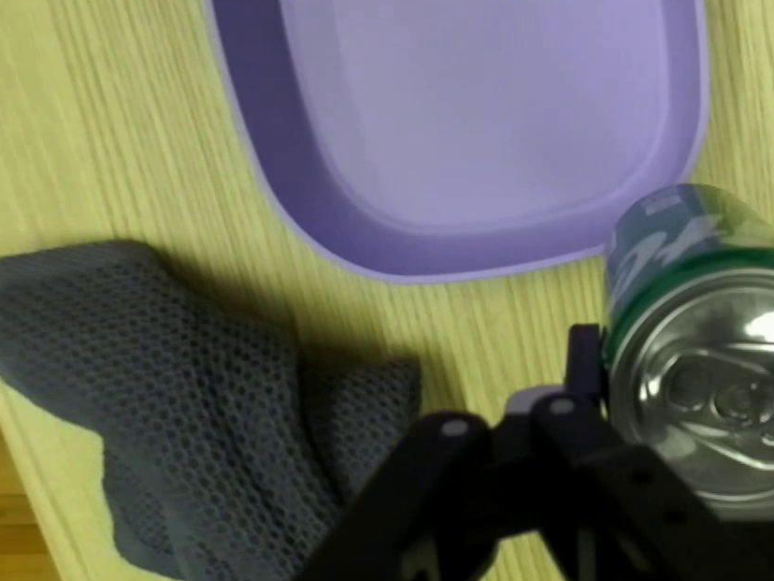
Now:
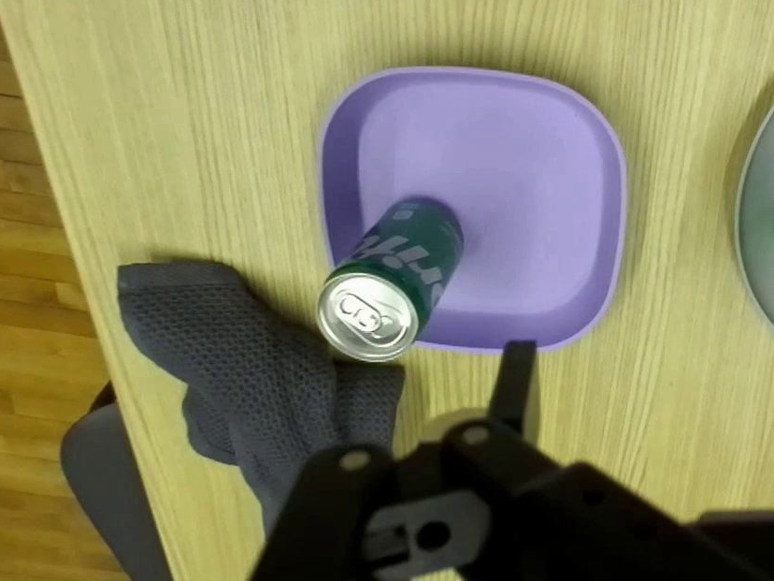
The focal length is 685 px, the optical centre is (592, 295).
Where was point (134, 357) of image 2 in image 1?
[34, 426]
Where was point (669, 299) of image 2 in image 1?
out of view
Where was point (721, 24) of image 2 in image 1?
out of view
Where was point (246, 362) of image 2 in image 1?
[148, 355]
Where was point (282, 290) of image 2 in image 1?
[219, 263]
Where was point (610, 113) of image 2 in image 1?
out of view
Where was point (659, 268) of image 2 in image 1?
out of view
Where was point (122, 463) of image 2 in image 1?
out of view
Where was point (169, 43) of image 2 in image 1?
out of view
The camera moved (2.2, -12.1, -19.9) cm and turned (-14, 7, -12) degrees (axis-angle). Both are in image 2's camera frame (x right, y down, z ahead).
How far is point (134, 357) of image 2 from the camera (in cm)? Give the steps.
Match in image 1: (34, 426)
Lens distortion: small
Without the rotation = (34, 426) rotated by (14, -7, 12) degrees = (-123, 121)
Disparity in x = -123 - 134 = -257 px
Pixels from centre = -123 - 592 = -715 px
Depth = (focal length * move right - pixels from centre * move ahead) / disparity = (685 * 2.2 - (-715) * (-19.9)) / (-257) = (1507 - 14228.5) / (-257) = -12721.5 / (-257) = 49.5 cm
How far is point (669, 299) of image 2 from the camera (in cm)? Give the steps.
Match in image 1: out of view, so can't triangulate
Estimated depth ≈ 46.6 cm
